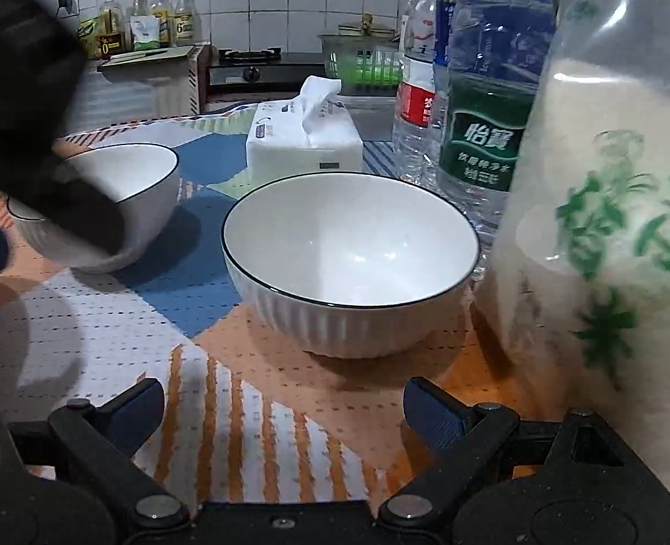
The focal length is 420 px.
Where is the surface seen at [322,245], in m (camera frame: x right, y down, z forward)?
(-0.007, -0.015, 0.242)

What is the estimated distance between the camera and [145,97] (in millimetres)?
1132

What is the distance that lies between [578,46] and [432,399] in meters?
0.15

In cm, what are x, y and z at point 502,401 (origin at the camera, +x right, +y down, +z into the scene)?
(8.2, 6.0, 18.7)

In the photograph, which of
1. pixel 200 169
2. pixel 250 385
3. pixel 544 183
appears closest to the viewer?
pixel 544 183

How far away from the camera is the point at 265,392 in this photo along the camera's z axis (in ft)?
0.61

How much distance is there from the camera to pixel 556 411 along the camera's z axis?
5.24 inches

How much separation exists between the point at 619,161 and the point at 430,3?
10.34 inches

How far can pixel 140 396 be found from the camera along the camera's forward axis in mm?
106

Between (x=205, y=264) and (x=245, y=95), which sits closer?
(x=205, y=264)

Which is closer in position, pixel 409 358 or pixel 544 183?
pixel 544 183

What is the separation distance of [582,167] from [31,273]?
325 mm

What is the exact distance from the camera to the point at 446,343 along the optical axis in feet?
0.71

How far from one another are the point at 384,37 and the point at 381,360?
473 mm

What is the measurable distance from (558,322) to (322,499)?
106 millimetres

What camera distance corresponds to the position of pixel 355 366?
20.3 centimetres

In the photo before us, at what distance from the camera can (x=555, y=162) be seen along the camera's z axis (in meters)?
0.13

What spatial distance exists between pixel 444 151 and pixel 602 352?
6.71 inches

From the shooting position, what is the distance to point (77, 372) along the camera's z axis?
184 millimetres

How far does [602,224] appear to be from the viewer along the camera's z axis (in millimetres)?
104

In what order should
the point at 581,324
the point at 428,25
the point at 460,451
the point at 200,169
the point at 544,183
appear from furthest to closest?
1. the point at 200,169
2. the point at 428,25
3. the point at 544,183
4. the point at 581,324
5. the point at 460,451

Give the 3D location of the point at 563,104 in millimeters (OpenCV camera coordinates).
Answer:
(83, -60, 128)
